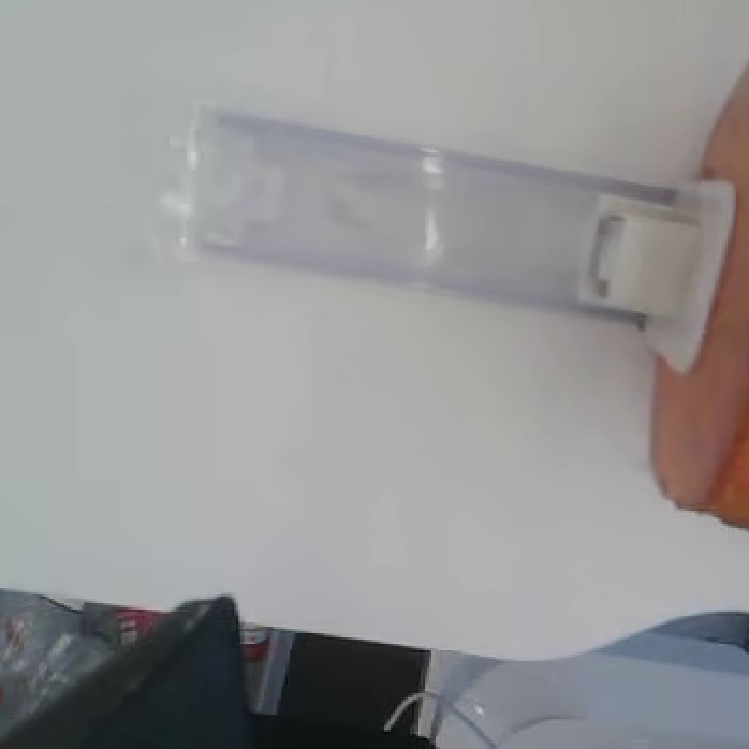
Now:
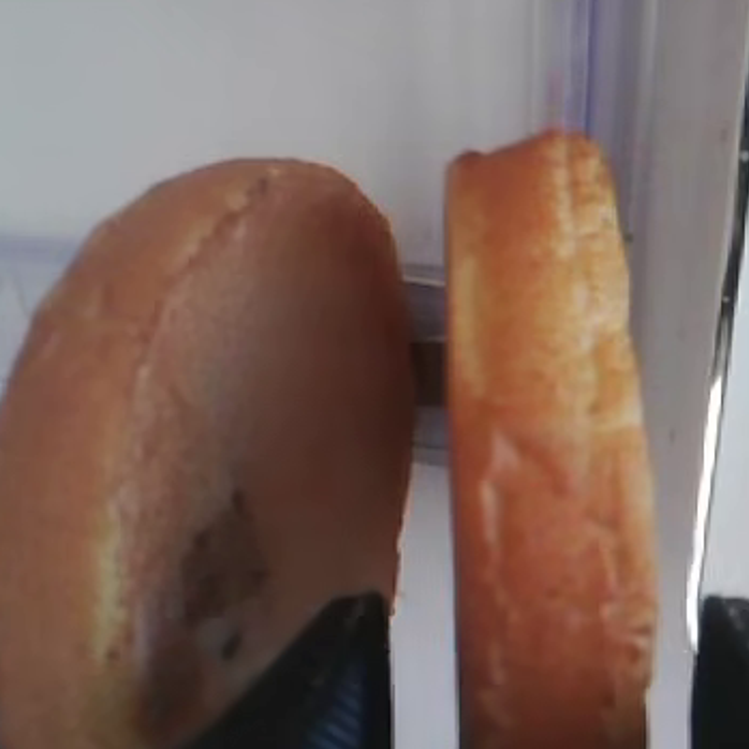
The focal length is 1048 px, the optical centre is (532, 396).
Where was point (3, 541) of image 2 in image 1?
out of view
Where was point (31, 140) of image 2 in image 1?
[452, 70]
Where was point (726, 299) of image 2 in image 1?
out of view
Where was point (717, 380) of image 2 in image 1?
out of view
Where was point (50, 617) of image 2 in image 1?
out of view
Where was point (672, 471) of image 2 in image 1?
out of view
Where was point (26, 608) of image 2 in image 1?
out of view
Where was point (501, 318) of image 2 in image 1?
out of view
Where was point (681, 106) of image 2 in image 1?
out of view
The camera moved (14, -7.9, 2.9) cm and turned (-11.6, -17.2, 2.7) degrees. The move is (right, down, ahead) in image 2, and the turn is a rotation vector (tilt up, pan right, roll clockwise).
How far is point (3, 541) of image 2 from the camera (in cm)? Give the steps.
Same point in image 1: out of view, so can't triangulate
Estimated depth ~ 10.5 cm
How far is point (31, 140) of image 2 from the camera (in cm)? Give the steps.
Same point in image 1: (452, 70)
Lens distortion: small
Corrected for the turn = (452, 70) rotated by (11.6, 17.2, -2.7) degrees = (756, -197)
Disparity in x = 756 - 31 = 725 px
Pixels from centre = 756 - 532 = 224 px
Depth = (focal length * move right - pixels from centre * move ahead) / disparity = (1048 * 14 - 224 * 2.9) / 725 = (14672 - 649.6) / 725 = 14022.4 / 725 = 19.3 cm
